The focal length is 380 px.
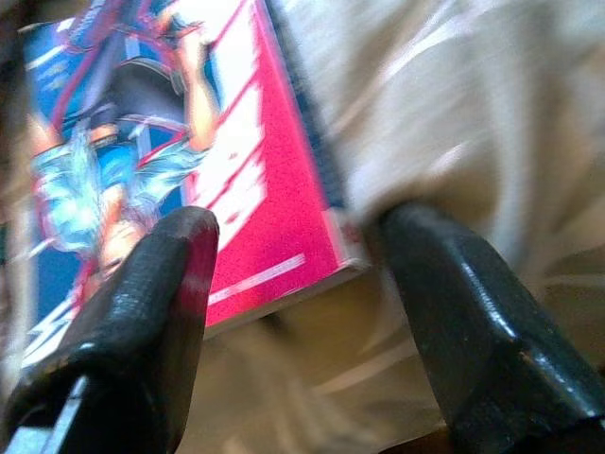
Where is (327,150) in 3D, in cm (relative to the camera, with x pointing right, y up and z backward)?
(0.8, 2.0, -10.7)

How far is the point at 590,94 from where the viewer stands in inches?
3.21

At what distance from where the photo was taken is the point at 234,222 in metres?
0.12

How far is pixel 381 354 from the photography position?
104mm

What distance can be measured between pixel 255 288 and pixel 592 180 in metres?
0.09

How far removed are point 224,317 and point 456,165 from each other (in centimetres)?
7.5

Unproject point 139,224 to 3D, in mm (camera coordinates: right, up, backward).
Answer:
(-60, -2, -143)

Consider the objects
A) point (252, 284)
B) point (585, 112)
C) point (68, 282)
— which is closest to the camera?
point (585, 112)

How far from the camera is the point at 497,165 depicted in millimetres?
87

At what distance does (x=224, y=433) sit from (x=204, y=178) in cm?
9.1

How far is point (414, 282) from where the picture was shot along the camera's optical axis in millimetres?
89

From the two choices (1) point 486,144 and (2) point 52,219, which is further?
(2) point 52,219

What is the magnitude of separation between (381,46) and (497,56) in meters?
0.03

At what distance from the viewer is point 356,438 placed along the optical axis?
0.396 ft

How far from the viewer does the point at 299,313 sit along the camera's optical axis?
0.11 meters

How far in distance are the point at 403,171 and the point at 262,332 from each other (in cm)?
6.3

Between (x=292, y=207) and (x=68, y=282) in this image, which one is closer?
(x=292, y=207)

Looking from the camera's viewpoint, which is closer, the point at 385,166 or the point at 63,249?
the point at 385,166

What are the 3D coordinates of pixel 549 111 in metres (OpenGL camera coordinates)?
(0.056, 0.024, -0.084)

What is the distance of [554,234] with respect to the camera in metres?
0.09

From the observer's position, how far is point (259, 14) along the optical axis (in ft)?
0.43

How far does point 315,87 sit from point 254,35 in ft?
0.11

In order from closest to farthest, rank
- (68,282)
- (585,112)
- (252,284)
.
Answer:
(585,112) < (252,284) < (68,282)
